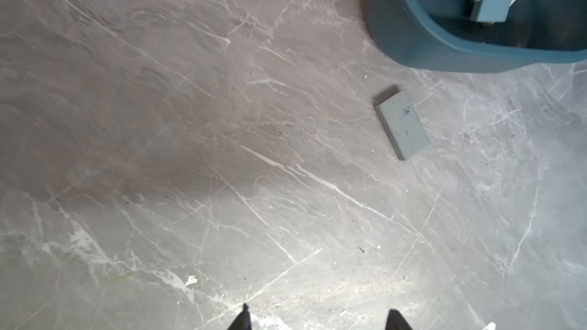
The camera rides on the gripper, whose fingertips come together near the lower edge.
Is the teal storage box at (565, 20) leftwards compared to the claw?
Nope.
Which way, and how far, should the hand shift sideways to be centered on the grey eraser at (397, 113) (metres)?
0.056 to the right
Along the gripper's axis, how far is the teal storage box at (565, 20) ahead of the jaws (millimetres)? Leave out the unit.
159
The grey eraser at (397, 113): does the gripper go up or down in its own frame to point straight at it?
up
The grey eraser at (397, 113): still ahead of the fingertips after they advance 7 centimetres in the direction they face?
Yep.
